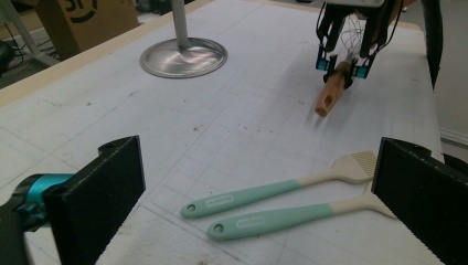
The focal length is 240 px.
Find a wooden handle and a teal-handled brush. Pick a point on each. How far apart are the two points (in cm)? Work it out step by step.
Wooden handle: at (332, 92), depth ≈ 30.7 cm
Teal-handled brush: at (353, 168), depth ≈ 24.0 cm
Offset in the image plane ≈ 8.8 cm
Depth offset = 30.7 − 24.0 = 6.7 cm
Distance = √(offset in the image plane² + depth offset²) = √(8.8² + 6.7²) = 11.1 cm
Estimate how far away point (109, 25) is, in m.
1.508
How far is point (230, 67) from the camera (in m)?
0.388
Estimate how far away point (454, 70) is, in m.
1.151
